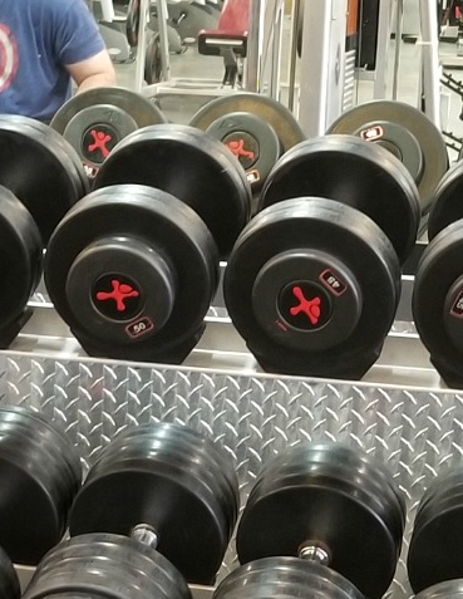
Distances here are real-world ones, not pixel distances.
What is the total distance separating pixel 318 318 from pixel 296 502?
0.37m

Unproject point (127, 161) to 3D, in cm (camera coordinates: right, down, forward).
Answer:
(-13, -18, 162)

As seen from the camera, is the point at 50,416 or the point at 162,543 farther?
the point at 50,416

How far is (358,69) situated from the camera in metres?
3.54

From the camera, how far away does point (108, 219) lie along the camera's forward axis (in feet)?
4.85

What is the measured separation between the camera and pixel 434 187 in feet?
7.25

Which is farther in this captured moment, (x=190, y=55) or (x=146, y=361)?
(x=190, y=55)

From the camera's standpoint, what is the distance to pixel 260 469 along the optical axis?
2.17 meters

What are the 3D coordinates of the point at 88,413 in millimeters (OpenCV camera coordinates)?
(-245, 195, 2207)

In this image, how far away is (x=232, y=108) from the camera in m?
2.26

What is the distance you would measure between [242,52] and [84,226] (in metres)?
2.22

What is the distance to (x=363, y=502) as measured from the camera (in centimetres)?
168

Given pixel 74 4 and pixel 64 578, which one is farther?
pixel 74 4

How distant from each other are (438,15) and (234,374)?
2.40 metres

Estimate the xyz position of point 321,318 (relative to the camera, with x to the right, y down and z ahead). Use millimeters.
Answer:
(103, 21, 1431)

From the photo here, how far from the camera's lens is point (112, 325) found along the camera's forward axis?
148 cm

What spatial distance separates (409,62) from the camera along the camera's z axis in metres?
3.52

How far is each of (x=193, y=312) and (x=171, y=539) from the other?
1.38ft

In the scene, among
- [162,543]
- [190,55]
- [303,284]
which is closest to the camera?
[303,284]

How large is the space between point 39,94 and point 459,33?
1.60 m

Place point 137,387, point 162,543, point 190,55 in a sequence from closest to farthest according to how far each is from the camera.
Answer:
point 162,543, point 137,387, point 190,55

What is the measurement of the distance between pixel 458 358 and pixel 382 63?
7.37 feet

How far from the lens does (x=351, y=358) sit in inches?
57.3
